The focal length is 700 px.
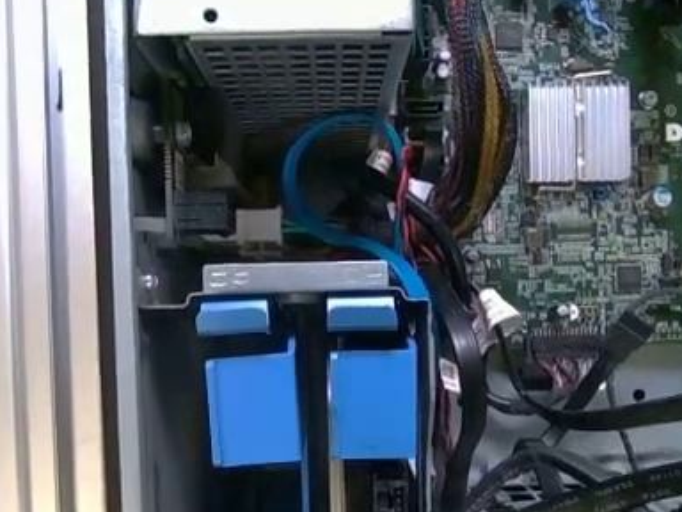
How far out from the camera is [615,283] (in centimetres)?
30.4

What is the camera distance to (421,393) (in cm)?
17.0

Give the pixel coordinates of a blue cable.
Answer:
(293, 175)

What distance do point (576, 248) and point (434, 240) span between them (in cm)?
10.4

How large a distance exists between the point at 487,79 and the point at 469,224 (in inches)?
1.93

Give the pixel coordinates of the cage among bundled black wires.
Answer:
(373,399)

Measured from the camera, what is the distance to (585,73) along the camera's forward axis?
30.6 centimetres

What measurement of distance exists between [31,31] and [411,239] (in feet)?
0.71

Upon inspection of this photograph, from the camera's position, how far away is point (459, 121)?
238 mm

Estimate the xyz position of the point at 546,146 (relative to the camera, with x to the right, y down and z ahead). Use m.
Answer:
(0.087, -0.046, 0.300)

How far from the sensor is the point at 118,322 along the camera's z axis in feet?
0.50

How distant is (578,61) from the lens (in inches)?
12.14

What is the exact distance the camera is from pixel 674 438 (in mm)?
303

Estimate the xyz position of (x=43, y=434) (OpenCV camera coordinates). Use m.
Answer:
(-0.136, 0.082, 0.315)

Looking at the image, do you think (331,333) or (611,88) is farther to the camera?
(611,88)

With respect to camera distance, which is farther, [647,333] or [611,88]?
[611,88]

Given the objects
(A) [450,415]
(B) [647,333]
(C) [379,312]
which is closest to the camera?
(C) [379,312]

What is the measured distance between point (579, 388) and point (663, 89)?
13.5 centimetres

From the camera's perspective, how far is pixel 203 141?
0.20 metres
